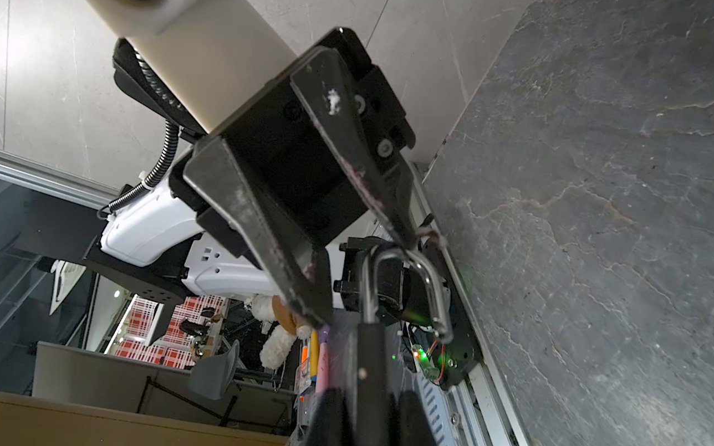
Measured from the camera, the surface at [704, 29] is 28.2 cm away.
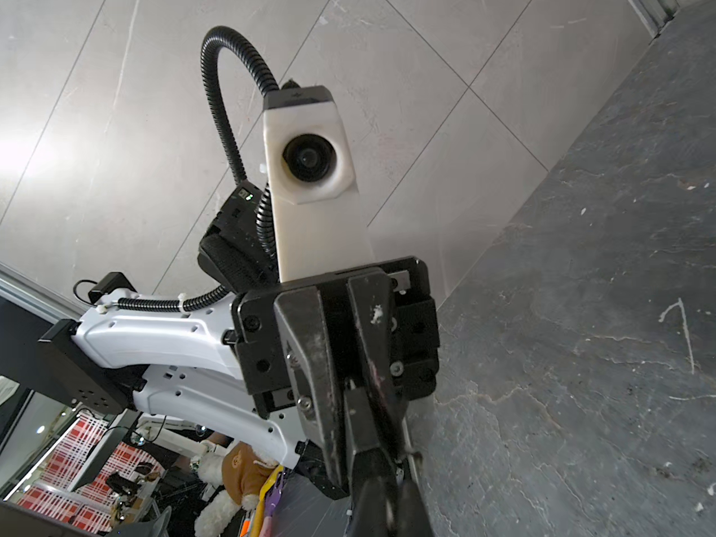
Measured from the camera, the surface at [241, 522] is 88.5 cm away.
